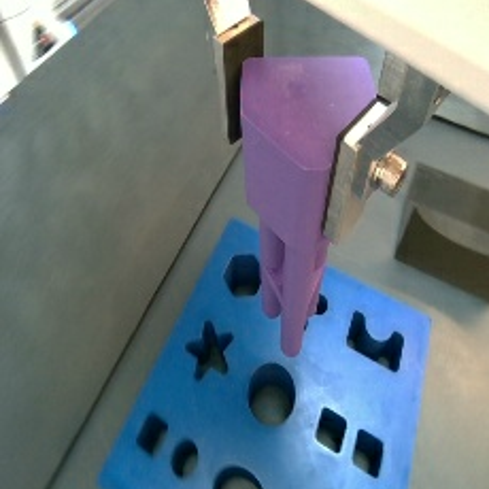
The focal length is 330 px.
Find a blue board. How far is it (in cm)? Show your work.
Location: (222, 409)
Endpoints: (162, 352), (406, 476)
Span in pixels = √((406 − 162)² + (476 − 352)²) = 274 px
True span ≈ 22.6 cm
Distance = focal length × true span / span in pixels = 330 × 22.6 / 274 = 27.2 cm
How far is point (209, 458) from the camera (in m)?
0.273
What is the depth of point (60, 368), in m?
0.300
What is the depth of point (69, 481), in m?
0.309
